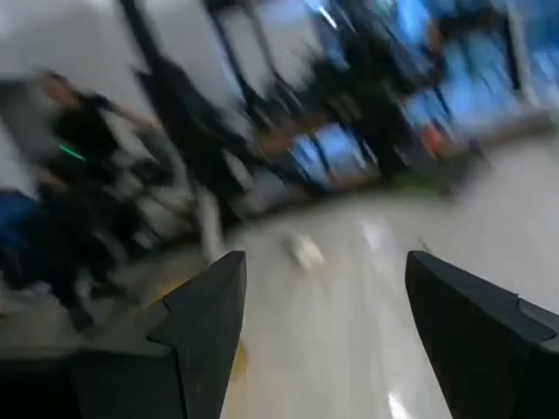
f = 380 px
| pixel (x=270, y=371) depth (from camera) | 0.418m |
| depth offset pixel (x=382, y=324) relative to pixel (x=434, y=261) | 0.324m |
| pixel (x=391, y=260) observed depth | 0.535m |
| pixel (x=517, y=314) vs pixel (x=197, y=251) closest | pixel (x=517, y=314) |
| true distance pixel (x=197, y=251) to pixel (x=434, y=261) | 0.842m |
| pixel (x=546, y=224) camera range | 0.467m |
